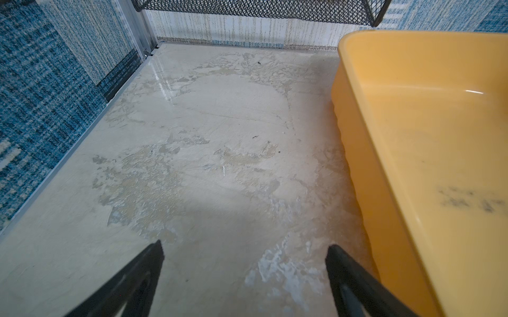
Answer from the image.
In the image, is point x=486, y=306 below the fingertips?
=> Yes.
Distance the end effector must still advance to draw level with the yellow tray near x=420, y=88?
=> 20.4 cm from the fingertips.
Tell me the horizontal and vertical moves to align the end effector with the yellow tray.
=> That's 25.0 cm right and 5.2 cm up.
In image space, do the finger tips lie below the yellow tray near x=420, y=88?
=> Yes.
